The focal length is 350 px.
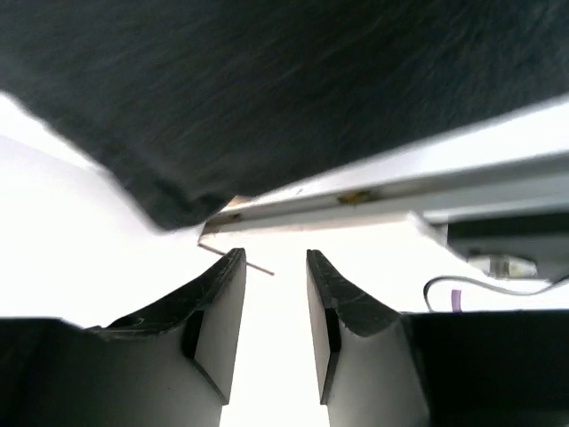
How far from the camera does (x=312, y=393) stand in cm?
37.0

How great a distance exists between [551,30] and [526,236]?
10.7cm

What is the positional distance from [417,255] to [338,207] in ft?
0.198

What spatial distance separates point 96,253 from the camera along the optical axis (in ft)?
0.761

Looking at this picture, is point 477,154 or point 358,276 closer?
point 477,154

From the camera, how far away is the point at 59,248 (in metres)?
0.217

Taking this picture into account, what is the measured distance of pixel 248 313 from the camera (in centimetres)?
32.6

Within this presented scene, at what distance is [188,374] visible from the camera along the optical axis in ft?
0.231

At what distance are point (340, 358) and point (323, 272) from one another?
0.166 ft

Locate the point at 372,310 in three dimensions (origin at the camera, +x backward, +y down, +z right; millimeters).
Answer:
(-81, 21, 20)

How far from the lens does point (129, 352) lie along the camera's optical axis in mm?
46

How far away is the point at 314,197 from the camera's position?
0.187 m

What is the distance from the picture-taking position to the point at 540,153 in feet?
0.340

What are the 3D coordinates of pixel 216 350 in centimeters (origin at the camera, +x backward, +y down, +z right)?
(-9.7, 3.7, -2.0)

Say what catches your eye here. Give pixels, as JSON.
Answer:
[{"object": "cuff", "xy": [293, 89]}]

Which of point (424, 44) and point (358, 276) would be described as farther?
point (358, 276)

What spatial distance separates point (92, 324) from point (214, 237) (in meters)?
0.106

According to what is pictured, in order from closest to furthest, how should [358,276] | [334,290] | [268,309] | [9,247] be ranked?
1. [334,290]
2. [9,247]
3. [358,276]
4. [268,309]
